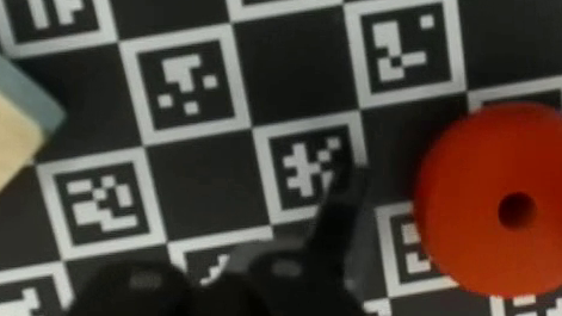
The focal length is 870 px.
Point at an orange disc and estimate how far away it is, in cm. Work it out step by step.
Pixel: (513, 179)
Opposite edges: (513, 104), (513, 296)
Span in pixels = 296 - 104 = 192 px
Actual span: about 3.4 cm
Depth = focal length * actual span / span in pixels = 870 * 3.4 / 192 = 15.4 cm
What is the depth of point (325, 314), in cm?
11.2
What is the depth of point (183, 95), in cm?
15.7
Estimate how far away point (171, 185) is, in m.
0.16
